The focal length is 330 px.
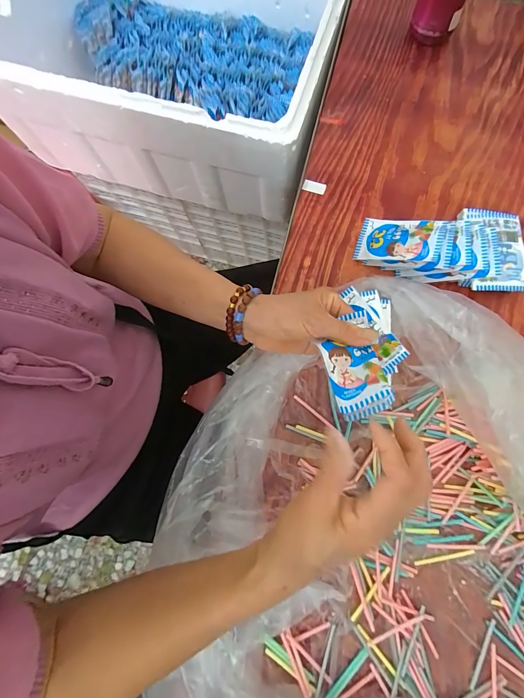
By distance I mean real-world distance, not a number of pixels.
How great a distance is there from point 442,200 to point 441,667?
528mm

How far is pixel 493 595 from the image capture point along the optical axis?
35.1 centimetres

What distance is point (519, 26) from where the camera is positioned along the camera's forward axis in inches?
17.48

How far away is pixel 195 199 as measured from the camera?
64.7 centimetres

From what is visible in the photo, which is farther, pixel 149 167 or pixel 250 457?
pixel 149 167

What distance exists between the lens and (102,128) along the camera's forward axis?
0.52m

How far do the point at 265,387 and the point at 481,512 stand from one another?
0.877 feet

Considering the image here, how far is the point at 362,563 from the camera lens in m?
0.37

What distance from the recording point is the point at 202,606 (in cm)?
26.7

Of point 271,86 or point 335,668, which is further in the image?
point 271,86

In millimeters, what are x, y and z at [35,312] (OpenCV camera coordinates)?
(-159, -30, 240)

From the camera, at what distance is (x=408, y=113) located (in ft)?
1.47

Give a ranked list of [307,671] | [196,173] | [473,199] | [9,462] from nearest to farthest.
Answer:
1. [9,462]
2. [307,671]
3. [473,199]
4. [196,173]

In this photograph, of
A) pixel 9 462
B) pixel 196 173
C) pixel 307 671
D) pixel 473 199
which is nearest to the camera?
pixel 9 462

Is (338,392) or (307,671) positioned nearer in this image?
(338,392)

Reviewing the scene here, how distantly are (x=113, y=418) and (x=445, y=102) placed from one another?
64.1 cm

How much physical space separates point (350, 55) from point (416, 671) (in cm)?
79.2

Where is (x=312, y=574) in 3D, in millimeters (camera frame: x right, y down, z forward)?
(37, 153, 247)

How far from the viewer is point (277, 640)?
1.180 feet

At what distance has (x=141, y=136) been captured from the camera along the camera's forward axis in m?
0.51

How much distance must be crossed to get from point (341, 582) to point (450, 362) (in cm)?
24.5

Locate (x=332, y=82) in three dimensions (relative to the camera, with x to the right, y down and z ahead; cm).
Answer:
(11.1, -42.2, 45.8)

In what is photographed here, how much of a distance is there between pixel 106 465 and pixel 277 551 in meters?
0.23
